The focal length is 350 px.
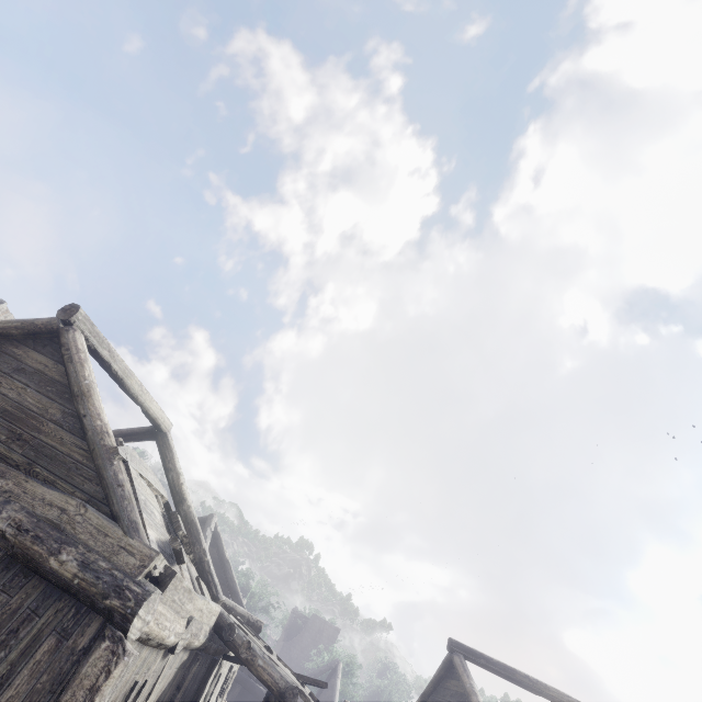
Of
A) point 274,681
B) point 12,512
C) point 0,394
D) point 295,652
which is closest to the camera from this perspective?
point 12,512

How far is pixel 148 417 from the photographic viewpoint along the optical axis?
10.1 meters

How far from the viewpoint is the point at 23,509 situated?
501cm

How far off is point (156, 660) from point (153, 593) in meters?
2.31

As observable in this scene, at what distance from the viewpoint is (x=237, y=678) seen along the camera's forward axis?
72.0ft

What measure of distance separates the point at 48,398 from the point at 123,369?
236 cm

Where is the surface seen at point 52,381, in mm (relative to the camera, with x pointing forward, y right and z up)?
(6473, -5512, -556)

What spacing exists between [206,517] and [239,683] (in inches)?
512

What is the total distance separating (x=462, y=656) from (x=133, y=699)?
11.7 meters

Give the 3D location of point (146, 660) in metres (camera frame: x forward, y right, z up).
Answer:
(5.37, -3.13, -4.74)

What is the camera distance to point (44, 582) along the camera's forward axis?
14.9 ft

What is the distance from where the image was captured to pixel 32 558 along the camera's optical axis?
4.59m

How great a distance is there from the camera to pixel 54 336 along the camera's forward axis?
23.1ft

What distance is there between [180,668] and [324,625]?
47.7 m

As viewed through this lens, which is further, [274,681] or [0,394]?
[274,681]

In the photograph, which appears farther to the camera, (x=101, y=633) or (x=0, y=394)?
(x=0, y=394)

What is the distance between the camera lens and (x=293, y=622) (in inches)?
1924

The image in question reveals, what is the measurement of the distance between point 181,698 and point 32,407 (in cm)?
739

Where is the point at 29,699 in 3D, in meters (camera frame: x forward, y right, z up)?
(3.79, -3.47, -3.76)

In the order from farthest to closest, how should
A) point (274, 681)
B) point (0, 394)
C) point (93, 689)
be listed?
point (274, 681) > point (0, 394) > point (93, 689)

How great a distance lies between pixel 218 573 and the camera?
16.4m

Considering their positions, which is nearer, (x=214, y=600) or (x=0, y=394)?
(x=0, y=394)

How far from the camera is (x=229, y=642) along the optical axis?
26.8ft
